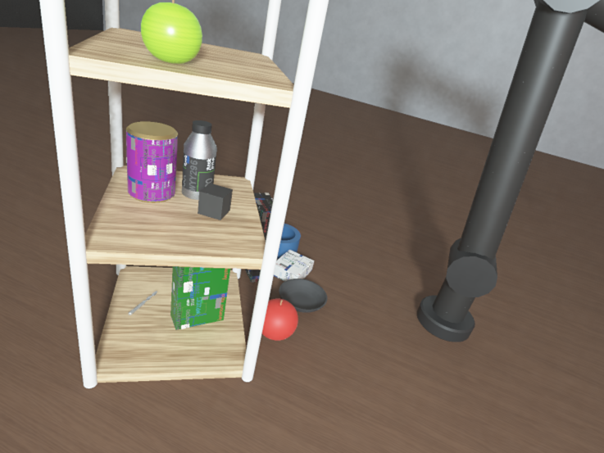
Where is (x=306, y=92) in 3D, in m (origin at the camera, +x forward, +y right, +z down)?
(0.438, 0.004, -0.148)

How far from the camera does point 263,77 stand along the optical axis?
48.6 cm

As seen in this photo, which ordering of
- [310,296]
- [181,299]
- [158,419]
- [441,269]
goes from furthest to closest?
[441,269]
[310,296]
[181,299]
[158,419]

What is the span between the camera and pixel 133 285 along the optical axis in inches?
30.98

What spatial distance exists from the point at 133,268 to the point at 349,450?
1.804 ft

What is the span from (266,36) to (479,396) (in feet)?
2.449

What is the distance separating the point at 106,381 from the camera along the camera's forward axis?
2.000ft

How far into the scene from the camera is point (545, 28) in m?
0.612

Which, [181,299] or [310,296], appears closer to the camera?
[181,299]

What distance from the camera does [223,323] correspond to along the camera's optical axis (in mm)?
744

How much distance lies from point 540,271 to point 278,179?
108.1 cm

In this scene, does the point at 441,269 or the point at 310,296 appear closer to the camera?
the point at 310,296

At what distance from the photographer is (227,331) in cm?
73.0

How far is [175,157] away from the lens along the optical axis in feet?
2.040

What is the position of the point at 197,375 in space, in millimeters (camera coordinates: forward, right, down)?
(645, -173, 245)

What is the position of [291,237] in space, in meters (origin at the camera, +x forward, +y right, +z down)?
(1.057, -0.029, 0.029)

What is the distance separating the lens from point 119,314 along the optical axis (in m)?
0.712

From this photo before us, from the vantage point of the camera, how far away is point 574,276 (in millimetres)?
1246

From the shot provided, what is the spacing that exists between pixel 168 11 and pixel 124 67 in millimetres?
74

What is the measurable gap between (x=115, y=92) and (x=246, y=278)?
46.1 centimetres

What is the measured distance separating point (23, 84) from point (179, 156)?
100.6 centimetres

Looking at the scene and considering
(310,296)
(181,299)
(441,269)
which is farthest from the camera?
(441,269)
